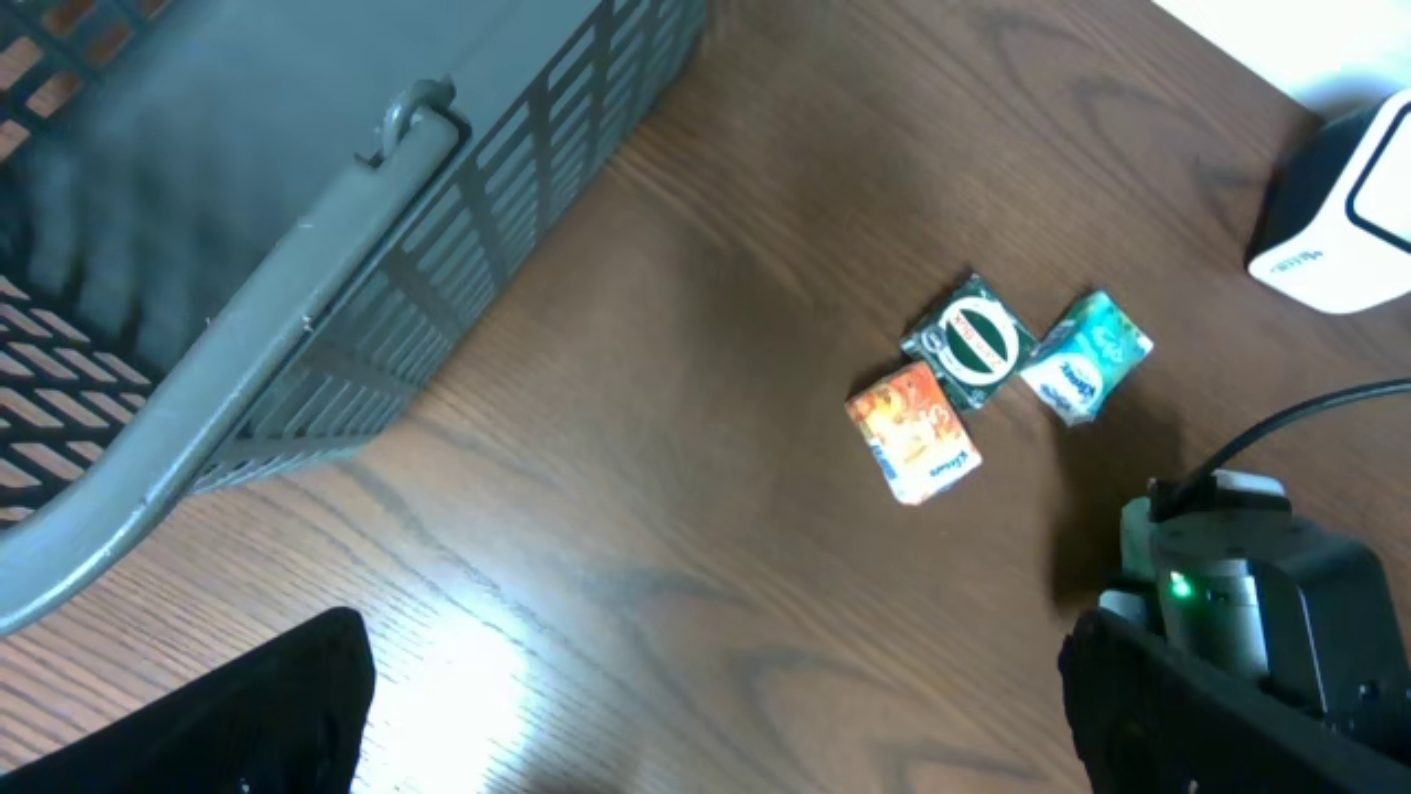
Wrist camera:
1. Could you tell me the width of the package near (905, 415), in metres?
About 0.054 m
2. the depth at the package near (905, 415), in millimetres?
About 429 mm
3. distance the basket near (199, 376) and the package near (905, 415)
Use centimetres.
About 35.3 cm
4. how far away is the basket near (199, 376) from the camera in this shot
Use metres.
About 0.167 m
